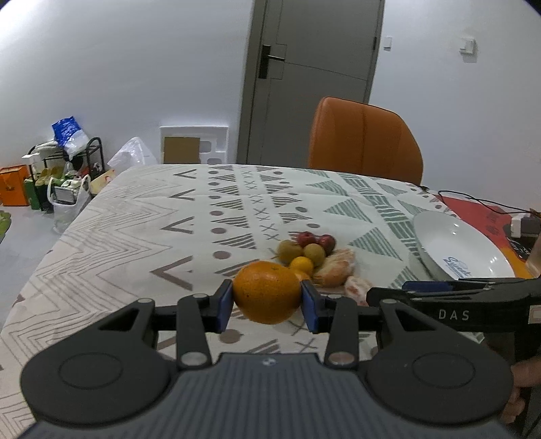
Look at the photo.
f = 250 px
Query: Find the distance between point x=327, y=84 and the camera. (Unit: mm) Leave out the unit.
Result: 1488
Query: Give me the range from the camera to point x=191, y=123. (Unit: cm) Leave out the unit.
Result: 153.1
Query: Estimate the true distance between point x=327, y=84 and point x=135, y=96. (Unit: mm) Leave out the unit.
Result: 1300
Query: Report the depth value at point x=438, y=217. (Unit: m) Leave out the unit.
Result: 0.359
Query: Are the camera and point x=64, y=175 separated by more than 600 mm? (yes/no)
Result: yes
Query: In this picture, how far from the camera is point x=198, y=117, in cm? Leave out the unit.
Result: 151.5
